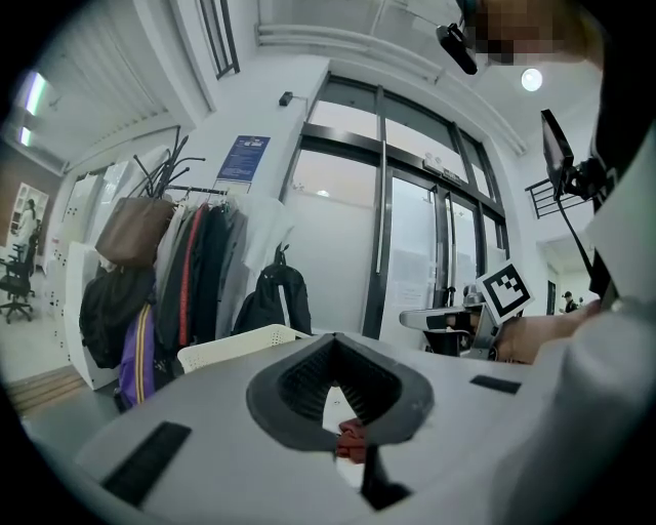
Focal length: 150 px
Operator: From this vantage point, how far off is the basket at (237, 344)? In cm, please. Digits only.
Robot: 36.3
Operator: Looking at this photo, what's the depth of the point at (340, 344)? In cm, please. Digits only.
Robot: 9.4
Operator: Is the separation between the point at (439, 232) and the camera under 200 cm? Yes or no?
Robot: Yes.
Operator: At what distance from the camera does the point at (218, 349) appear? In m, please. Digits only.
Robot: 0.307
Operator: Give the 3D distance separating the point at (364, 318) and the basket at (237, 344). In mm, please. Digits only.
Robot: 1093
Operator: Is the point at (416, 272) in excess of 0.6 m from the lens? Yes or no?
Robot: Yes.
